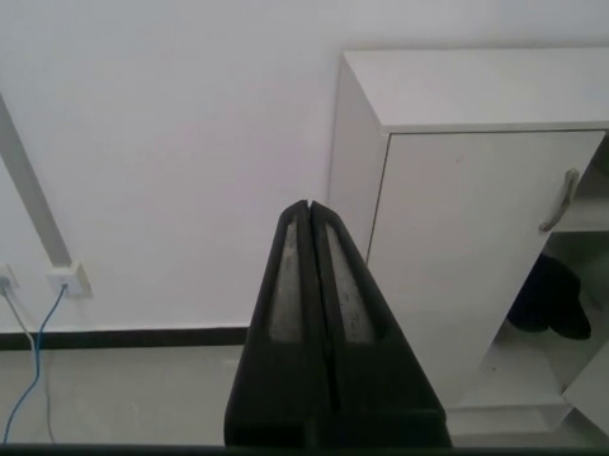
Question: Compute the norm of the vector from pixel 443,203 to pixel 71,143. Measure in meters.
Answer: Straight line: 0.657 meters.

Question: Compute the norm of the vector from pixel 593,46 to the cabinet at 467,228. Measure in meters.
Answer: Straight line: 0.452 meters.

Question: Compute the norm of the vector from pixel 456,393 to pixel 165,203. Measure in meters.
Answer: Straight line: 0.771 meters.

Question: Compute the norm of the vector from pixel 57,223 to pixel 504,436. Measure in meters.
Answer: Straight line: 1.179 meters.

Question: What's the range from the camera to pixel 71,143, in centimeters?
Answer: Looks like 74.6 centimeters.

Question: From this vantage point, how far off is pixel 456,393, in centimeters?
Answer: 95.4 centimeters from the camera.

